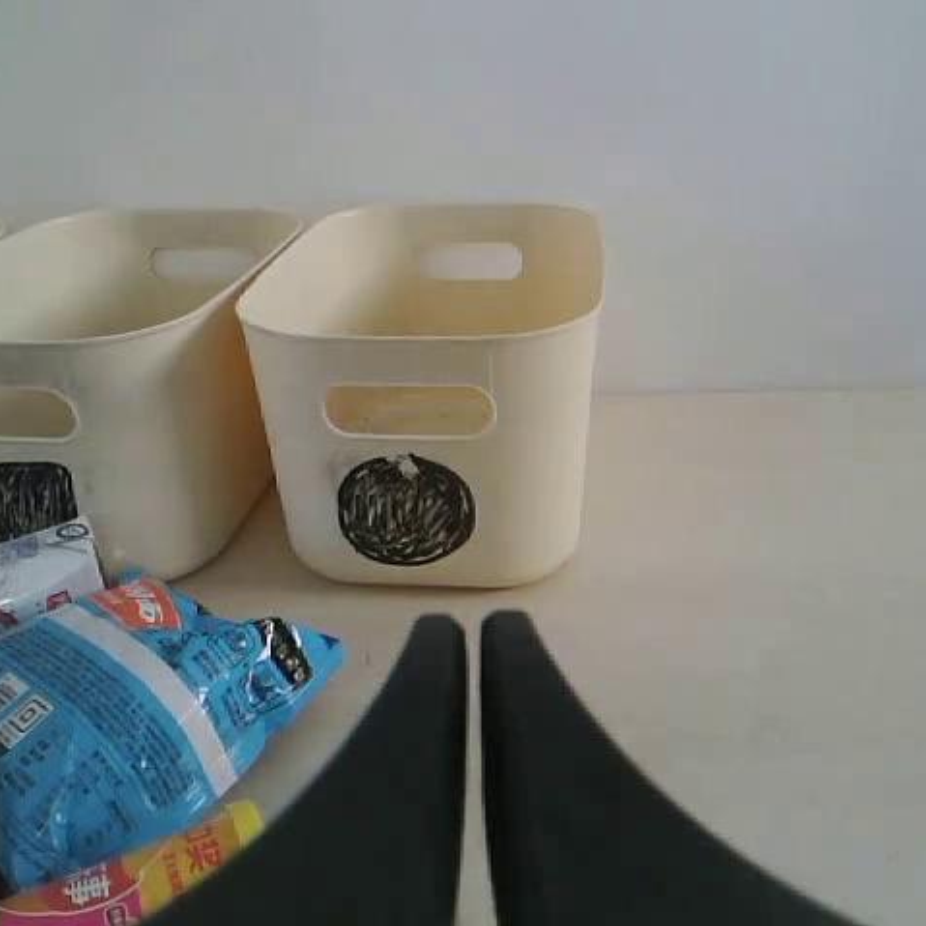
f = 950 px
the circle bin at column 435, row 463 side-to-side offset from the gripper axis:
Left 16 millimetres.
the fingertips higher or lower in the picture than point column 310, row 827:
Higher.
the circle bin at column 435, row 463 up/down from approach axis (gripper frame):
Down 101 millimetres.
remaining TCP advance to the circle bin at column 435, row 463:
310 millimetres.
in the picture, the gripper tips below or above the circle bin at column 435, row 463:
Below.
